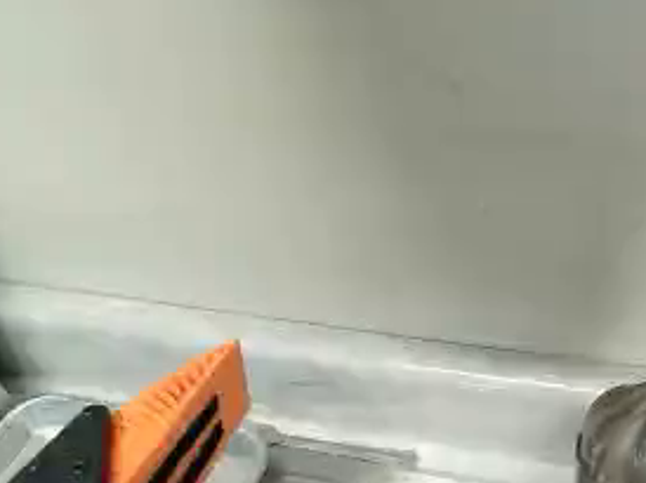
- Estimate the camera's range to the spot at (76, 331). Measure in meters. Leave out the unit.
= 0.526
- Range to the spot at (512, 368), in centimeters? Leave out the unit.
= 38.4
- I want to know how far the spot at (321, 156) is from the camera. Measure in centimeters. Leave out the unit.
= 33.9
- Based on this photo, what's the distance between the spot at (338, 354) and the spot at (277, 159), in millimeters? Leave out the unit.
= 160
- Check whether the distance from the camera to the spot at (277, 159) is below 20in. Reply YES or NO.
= YES
